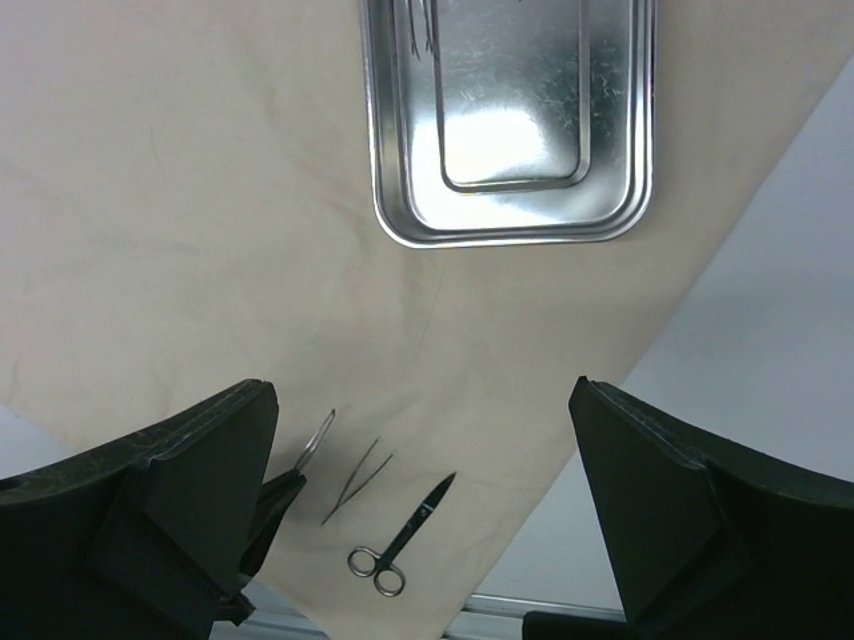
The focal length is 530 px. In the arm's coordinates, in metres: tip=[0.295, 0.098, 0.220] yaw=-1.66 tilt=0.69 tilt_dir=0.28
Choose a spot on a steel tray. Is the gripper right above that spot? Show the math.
Steel tray: pixel (507, 235)
Going straight down, the gripper lands at: (511, 275)
Offset right in the picture ≈ -0.003 m
Offset up in the picture ≈ 0.028 m
Picture right, in the arm's axes = (cos(yaw), sin(yaw)) = (cos(-1.66), sin(-1.66)) = (-0.089, -0.996)
Picture up, in the arm's axes = (-sin(yaw), cos(yaw)) = (0.996, -0.089)
Move = offset right · picture right + offset up · picture up = -0.003 · (-0.089, -0.996) + 0.028 · (0.996, -0.089) = (0.028, 0.000) m
Goal = tip + move = (0.295, 0.098) + (0.028, 0.000) = (0.323, 0.098) m
Distance to move = √(0.028² + 0.000²) = 0.028 m
Lined up (within 0.02 m)? 0.028 ≥ 0.02, so no
